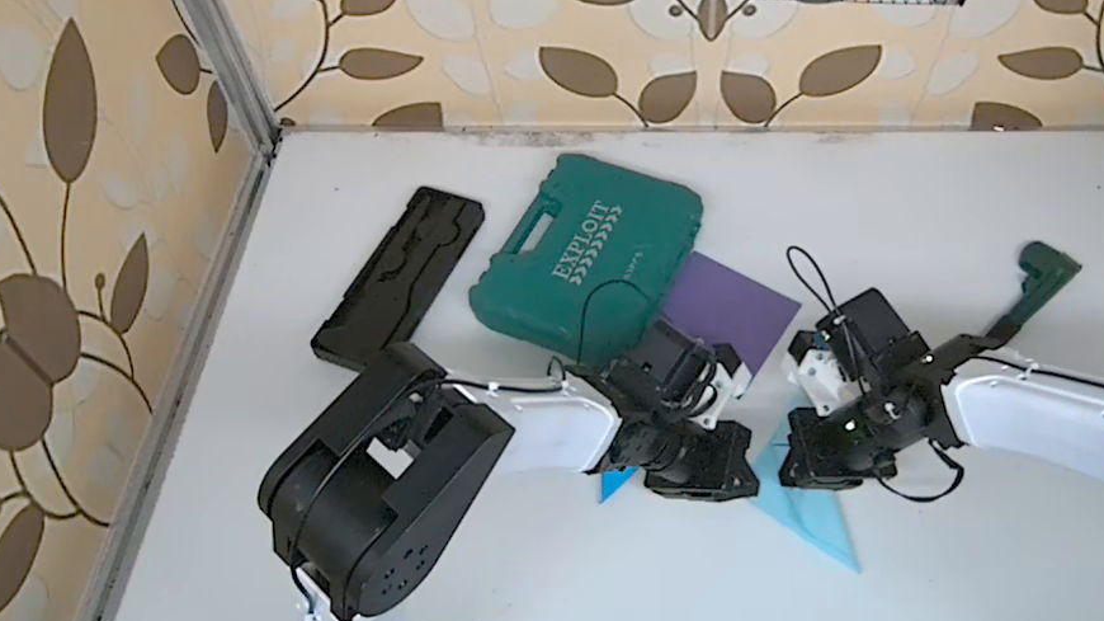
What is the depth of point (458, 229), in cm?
110.1
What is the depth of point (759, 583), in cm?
90.1
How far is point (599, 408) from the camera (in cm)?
68.0
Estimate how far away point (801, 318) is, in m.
1.048
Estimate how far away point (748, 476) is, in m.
0.897
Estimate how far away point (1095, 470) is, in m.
0.563
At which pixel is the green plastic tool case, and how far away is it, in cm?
(591, 266), 103.6 cm
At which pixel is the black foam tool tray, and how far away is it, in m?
(382, 311), 1.036 m
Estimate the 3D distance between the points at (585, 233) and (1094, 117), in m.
0.706
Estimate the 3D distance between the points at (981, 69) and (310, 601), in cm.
99.1
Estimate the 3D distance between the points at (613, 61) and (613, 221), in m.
0.237
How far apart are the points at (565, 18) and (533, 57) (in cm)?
7.8
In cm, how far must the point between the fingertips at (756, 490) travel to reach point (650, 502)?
11.0
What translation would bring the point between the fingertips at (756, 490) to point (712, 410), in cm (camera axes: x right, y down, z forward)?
-4.7, -8.8, -5.0
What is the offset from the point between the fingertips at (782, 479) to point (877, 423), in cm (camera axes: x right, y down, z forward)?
5.9, -8.3, -13.7
